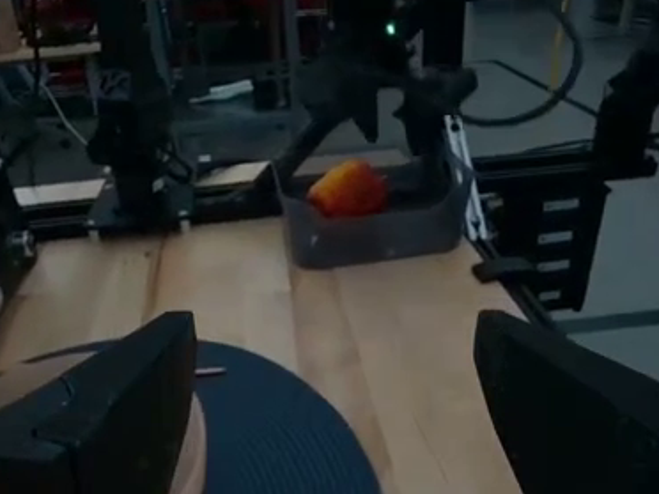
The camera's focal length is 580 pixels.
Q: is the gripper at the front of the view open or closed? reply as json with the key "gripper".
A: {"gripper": "open"}
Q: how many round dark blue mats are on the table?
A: just one
Q: Taking 2000 millimeters as the threshold, is pixel (596,6) beyond it from the camera? Yes or no?
A: Yes.
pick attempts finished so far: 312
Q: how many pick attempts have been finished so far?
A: 312 pick attempts have been finished so far.
Q: Find the distance between the grey bin at (374,234) and pixel (643,277). Measure in mm. Reply in plain English.
A: Looks like 1778 millimeters.
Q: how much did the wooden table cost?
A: i can't tell what the table cost from a photo.
Q: Depth estimate for pixel (123,176), please. Measure in mm. Reply in plain English.
A: I'd estimate 664 millimeters.
Q: Checking: how far is the grey bin at (374,234) from my camera right now? Measure in mm. Reply in plain English.
A: Approximately 581 millimeters.
